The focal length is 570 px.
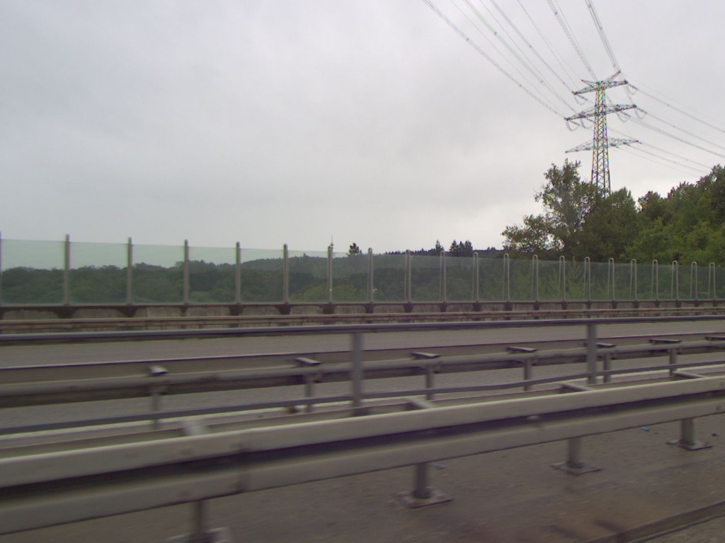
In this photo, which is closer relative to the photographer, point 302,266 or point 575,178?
point 302,266

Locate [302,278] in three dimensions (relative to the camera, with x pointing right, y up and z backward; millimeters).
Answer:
(-2583, -299, -25753)

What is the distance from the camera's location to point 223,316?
23138 millimetres

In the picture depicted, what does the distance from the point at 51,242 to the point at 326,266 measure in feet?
33.7

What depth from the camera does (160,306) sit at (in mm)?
23413

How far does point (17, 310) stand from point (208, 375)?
19.6 m

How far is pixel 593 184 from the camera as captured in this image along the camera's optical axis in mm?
58648

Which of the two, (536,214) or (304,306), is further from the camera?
(536,214)

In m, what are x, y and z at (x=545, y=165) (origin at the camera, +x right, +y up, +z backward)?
(21.11, 11.81, -63.52)

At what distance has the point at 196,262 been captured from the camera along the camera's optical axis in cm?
2404

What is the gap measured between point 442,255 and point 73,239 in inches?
619

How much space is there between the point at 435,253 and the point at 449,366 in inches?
867

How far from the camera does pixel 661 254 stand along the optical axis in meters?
45.8

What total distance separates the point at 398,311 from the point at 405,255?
10.1 ft

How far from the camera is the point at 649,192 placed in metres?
69.9

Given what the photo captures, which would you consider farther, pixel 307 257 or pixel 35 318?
pixel 307 257

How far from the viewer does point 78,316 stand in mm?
21204

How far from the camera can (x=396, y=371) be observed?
6352mm

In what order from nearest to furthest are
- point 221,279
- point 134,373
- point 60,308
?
point 134,373, point 60,308, point 221,279

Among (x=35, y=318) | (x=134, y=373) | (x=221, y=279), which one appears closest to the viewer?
(x=134, y=373)

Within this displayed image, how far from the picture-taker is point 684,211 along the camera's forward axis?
5685 cm

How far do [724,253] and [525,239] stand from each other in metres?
25.8

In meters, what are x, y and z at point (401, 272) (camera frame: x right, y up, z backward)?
(1.91, -0.05, -27.65)
